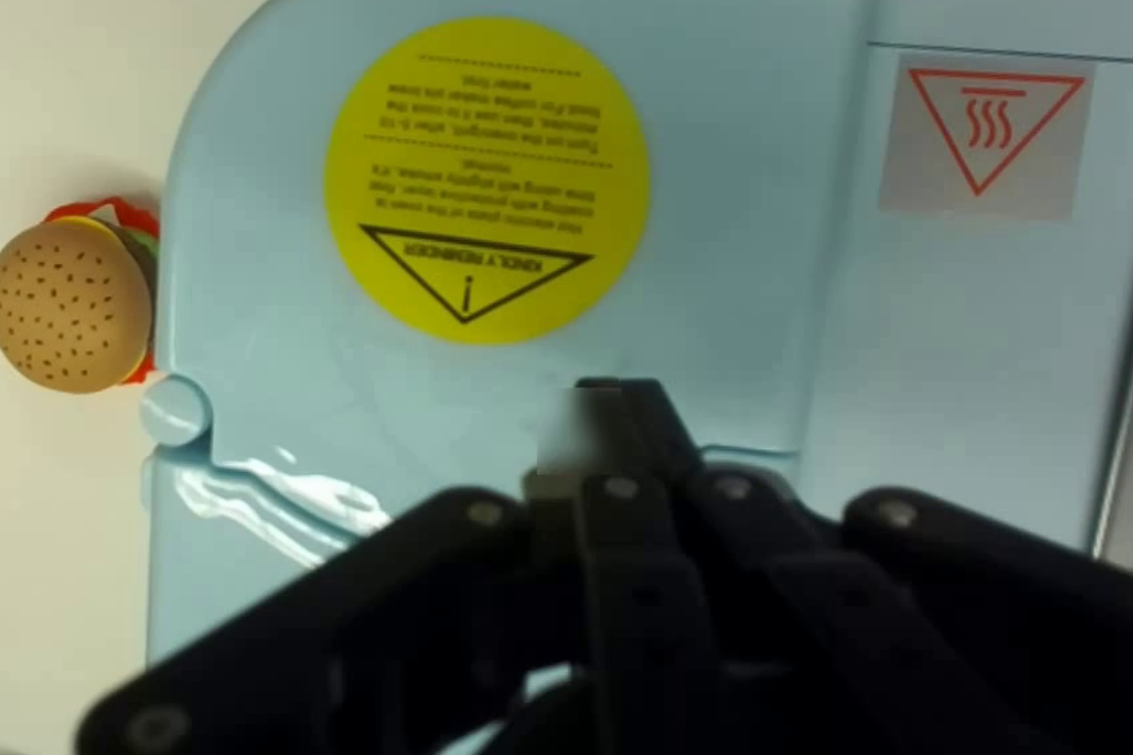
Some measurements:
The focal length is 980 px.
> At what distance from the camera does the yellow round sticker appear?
Approximately 197 millimetres
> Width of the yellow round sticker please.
Approximately 65 millimetres
